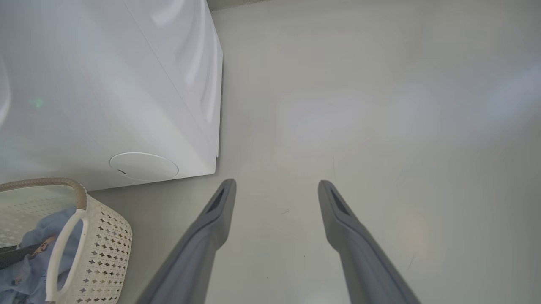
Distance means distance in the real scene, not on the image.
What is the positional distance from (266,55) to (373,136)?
39.8cm

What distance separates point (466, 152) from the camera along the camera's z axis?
384mm

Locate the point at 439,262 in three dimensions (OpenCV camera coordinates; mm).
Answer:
(254, 164, 299)

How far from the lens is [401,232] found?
32.9cm

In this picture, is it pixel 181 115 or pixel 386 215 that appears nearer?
pixel 181 115

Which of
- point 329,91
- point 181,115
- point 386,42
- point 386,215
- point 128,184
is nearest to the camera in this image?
point 181,115

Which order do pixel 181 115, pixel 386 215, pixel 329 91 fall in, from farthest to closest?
pixel 329 91 → pixel 386 215 → pixel 181 115

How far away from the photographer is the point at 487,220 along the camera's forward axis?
0.317 metres

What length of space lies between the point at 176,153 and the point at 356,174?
319 mm

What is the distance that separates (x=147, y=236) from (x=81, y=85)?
28.4 cm

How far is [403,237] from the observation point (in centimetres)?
32.5

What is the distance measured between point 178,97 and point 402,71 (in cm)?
53.7

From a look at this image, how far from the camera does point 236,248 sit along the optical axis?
0.350 meters

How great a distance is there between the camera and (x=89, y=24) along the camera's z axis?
160 millimetres

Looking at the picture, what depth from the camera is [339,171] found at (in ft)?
1.314

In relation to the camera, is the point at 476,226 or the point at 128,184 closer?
the point at 476,226

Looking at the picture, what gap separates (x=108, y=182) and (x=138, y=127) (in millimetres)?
212

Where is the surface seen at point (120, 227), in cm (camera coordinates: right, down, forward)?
(-24.9, 12.7, 34.7)

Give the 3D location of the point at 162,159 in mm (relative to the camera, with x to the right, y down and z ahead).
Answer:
(-174, 12, 344)

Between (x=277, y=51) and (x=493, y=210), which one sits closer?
(x=493, y=210)

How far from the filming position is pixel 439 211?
337 mm

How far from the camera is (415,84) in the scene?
494mm

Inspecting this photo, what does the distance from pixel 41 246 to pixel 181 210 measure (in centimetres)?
19.5
